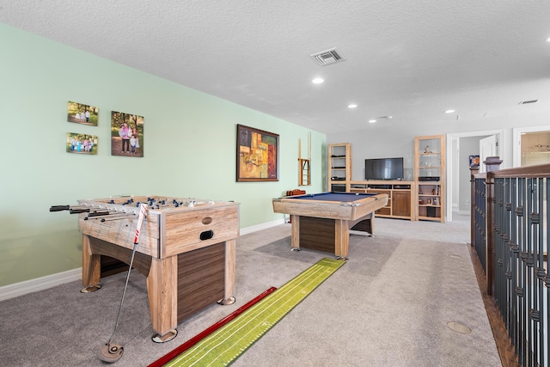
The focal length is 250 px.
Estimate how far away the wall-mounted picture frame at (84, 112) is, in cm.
266.6
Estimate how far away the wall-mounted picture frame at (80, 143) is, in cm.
265.8
